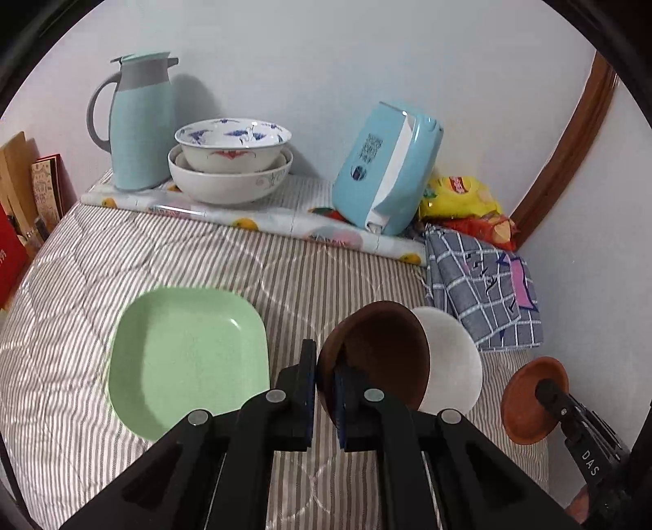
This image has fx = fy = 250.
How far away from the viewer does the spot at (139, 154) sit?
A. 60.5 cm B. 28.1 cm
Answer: B
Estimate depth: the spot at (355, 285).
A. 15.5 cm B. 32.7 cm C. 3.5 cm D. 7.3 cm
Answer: B
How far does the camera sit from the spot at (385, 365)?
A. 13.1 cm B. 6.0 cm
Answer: A
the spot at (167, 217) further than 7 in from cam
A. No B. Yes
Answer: B
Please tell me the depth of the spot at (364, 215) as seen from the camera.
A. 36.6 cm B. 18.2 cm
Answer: A
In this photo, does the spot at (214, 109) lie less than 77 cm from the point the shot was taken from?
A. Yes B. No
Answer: A
